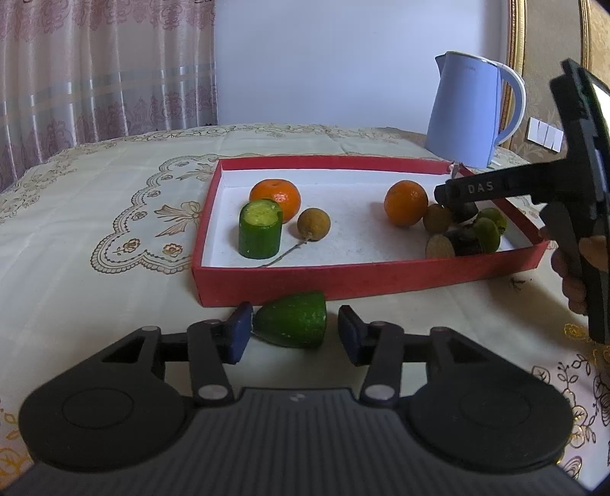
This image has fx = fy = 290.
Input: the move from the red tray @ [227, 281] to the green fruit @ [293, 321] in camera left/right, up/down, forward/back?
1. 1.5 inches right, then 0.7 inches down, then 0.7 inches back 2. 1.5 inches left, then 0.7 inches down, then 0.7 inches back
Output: 1
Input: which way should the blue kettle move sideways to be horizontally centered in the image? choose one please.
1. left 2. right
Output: 1
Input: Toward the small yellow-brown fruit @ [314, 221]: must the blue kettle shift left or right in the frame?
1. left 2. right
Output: 1
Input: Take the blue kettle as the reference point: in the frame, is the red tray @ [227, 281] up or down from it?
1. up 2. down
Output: 2
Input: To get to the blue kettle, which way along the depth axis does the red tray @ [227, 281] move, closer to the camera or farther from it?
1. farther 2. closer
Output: 1
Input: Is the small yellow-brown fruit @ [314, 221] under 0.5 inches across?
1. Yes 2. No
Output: 2
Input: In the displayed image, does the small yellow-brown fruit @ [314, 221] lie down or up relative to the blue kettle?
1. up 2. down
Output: 2
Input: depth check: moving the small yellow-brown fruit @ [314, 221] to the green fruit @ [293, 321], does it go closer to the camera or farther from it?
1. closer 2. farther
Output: 1
